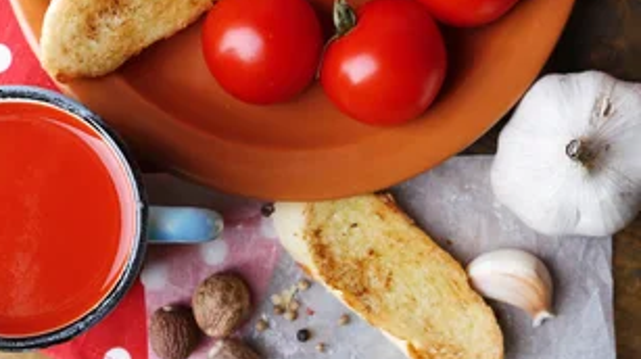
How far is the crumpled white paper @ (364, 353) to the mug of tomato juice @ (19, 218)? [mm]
139mm
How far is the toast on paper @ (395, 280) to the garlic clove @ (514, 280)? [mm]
41mm
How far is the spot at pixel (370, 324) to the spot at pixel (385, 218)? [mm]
38mm
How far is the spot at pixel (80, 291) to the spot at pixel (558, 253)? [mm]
172mm
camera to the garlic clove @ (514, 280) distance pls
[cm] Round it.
62cm
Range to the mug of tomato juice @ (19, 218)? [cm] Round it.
57cm
